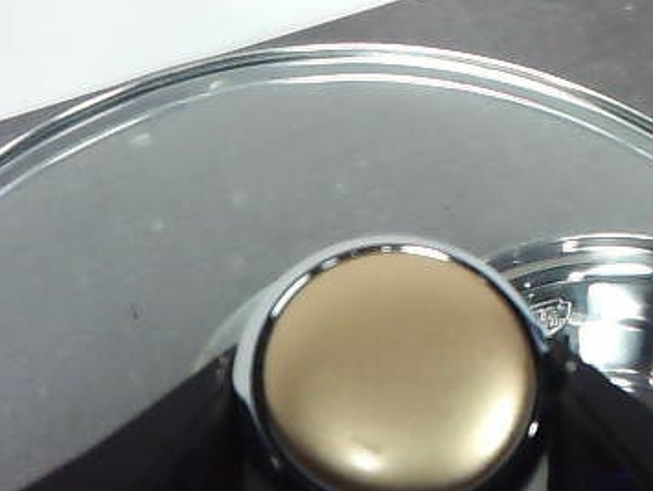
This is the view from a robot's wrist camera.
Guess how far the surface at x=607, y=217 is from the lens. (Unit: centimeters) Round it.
about 18cm
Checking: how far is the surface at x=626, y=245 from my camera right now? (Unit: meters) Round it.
about 0.18m
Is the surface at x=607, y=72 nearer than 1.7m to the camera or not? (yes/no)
yes
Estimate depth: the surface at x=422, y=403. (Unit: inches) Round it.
about 4in
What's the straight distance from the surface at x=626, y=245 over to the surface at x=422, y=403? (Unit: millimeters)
about 93mm
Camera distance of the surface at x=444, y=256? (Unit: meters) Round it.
about 0.11m
